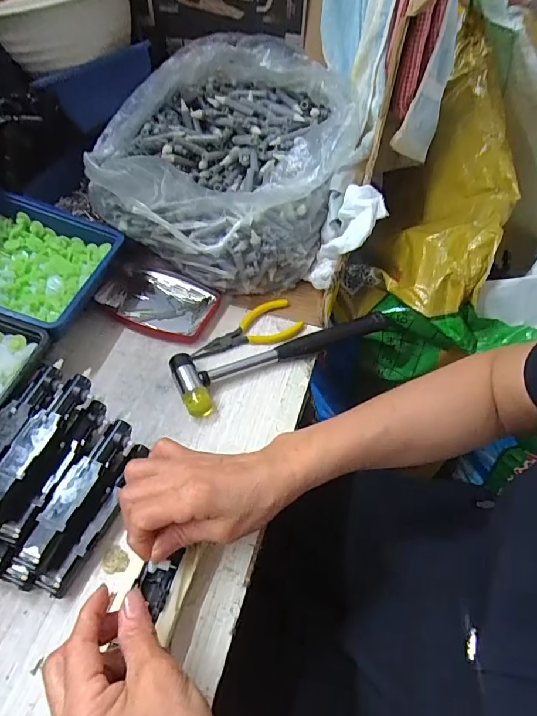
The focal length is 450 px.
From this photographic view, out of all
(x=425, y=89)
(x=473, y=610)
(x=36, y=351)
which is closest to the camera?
(x=473, y=610)

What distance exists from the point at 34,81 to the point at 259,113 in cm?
25.0

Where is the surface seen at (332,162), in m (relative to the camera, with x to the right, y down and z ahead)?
(0.065, -0.202, 0.462)

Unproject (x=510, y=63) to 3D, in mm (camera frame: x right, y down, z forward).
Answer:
(288, -350, 533)

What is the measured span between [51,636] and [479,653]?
271mm

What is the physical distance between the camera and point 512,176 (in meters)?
0.499

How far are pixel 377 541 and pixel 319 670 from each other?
136 mm

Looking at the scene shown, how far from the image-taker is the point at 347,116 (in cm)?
46.0

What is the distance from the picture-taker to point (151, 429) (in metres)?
0.407

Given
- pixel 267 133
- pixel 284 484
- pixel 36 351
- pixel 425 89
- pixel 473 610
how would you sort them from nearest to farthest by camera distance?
pixel 473 610, pixel 284 484, pixel 36 351, pixel 425 89, pixel 267 133

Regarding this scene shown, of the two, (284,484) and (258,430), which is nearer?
(284,484)

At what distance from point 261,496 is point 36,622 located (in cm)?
18.3

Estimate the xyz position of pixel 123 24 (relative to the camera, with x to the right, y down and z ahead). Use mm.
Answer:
(-165, -379, 509)

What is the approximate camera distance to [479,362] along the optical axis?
0.365 metres

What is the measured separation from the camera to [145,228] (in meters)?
0.461

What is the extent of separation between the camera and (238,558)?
1.124 feet

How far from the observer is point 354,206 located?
47.5 cm

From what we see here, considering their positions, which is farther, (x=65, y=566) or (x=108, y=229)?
(x=108, y=229)

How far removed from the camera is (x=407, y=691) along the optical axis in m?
0.290

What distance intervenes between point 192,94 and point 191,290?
0.843 ft

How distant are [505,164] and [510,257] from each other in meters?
0.229

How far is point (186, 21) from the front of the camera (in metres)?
0.560

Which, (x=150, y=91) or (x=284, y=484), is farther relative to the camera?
(x=150, y=91)
